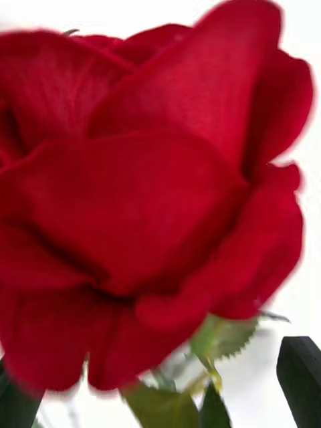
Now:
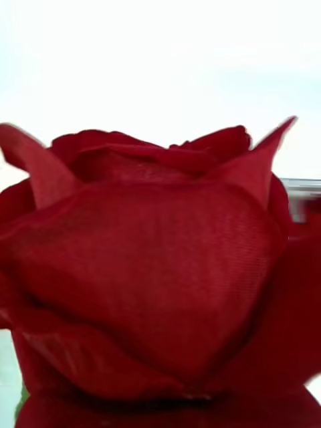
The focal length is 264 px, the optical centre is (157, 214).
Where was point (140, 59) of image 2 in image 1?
out of view
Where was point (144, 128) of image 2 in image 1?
out of view
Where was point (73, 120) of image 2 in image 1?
out of view
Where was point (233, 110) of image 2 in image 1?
out of view
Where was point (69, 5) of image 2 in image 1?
out of view
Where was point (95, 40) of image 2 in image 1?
out of view
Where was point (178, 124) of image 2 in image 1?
out of view
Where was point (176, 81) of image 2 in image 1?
out of view
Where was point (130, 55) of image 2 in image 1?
out of view
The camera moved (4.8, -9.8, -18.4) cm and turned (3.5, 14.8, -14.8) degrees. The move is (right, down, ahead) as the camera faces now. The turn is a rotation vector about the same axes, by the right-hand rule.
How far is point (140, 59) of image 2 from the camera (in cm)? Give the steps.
Same point in image 1: out of view, so can't triangulate
Depth by eye ≈ 24.2 cm
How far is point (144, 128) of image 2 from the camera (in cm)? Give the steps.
Same point in image 1: out of view, so can't triangulate
Depth by eye ≈ 25.4 cm
